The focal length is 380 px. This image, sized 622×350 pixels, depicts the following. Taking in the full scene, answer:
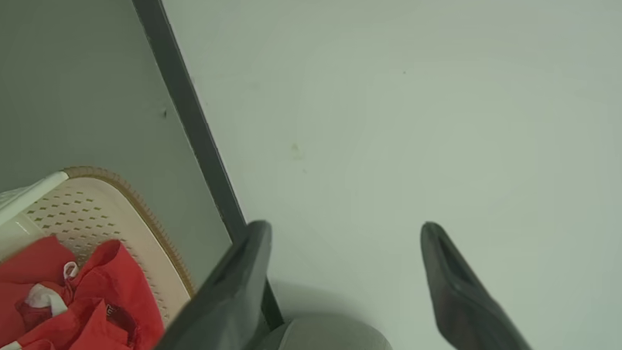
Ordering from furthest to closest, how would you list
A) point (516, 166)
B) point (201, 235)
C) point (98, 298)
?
1. point (201, 235)
2. point (516, 166)
3. point (98, 298)

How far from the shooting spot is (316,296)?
0.821 metres

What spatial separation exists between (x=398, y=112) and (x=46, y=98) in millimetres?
485

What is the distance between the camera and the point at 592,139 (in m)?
0.538

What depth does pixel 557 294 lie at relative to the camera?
2.145ft

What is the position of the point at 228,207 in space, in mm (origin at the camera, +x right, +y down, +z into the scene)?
(-165, 68, 775)

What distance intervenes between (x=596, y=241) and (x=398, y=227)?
34.4 centimetres

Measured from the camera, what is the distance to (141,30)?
2.172 feet

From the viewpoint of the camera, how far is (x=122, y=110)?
604mm

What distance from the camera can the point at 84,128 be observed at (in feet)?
1.767

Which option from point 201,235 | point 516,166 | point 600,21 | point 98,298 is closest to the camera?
point 98,298

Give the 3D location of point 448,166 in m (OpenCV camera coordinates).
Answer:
(0.233, -0.016, 0.621)

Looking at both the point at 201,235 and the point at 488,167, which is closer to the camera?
the point at 488,167

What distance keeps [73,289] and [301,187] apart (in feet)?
1.323

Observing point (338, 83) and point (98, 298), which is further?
point (338, 83)

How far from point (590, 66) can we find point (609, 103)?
0.062 m

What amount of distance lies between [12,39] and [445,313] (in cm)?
57.0

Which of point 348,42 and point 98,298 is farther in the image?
point 348,42

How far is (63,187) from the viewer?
392 mm

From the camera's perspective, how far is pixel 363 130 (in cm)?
63.7

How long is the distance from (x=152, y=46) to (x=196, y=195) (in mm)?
266

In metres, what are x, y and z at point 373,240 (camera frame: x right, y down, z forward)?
(0.124, 0.128, 0.720)

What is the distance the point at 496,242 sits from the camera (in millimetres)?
650
